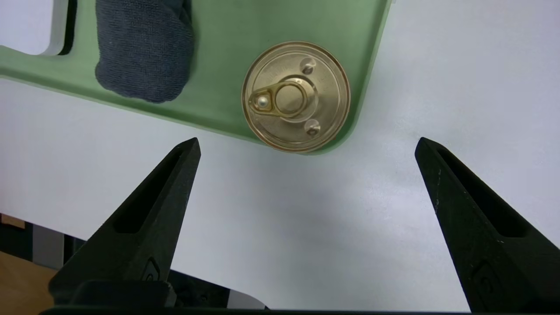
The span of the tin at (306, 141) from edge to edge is 6.9 centimeters.
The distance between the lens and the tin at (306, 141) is 18.2 centimeters.
